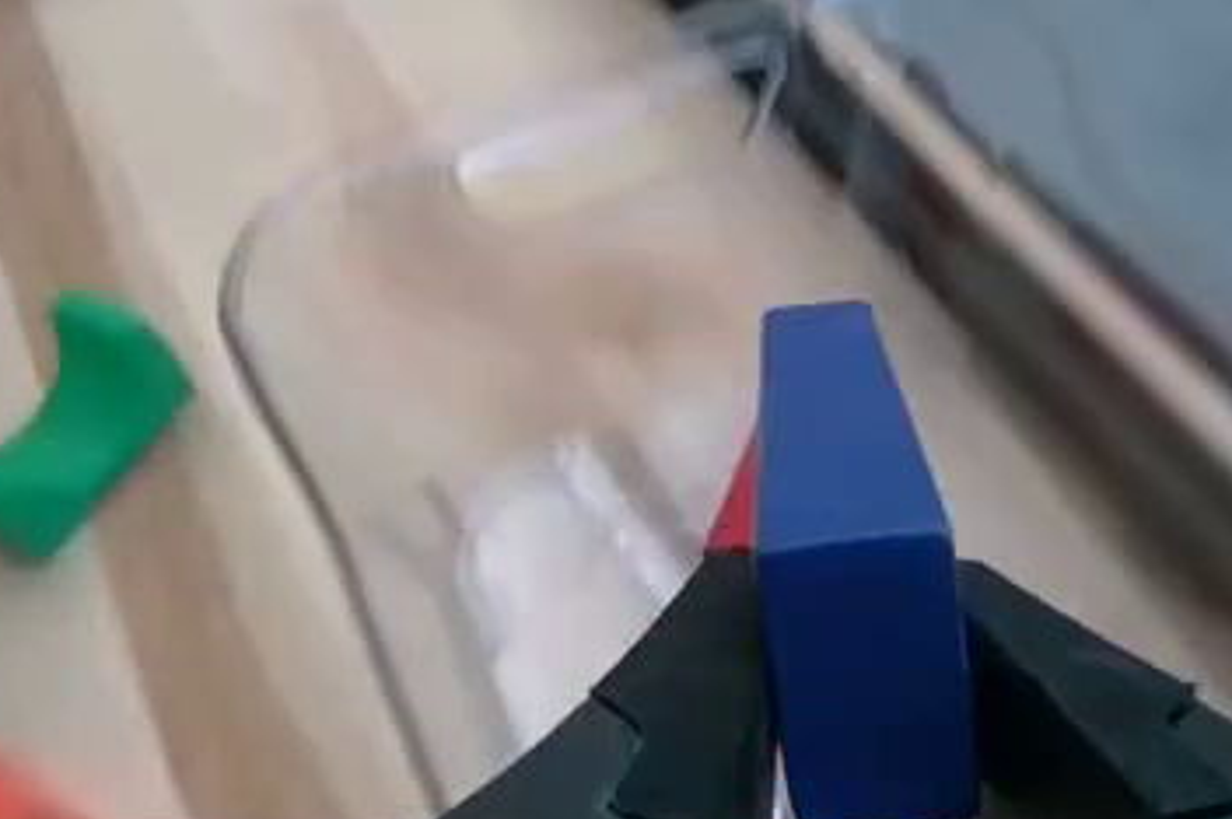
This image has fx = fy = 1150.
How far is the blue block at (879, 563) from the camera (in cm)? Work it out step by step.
Real size ≈ 1.5 cm
Edge pixels: (761, 578), (952, 554)
Apparent size = √((952 - 761)² + (578 - 554)²) = 193 px
Depth = focal length · real size / apparent size = 1150 · 1.5 / 193 = 8.9 cm
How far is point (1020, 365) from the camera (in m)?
0.308
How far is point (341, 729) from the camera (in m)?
0.262
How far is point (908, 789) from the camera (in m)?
0.089
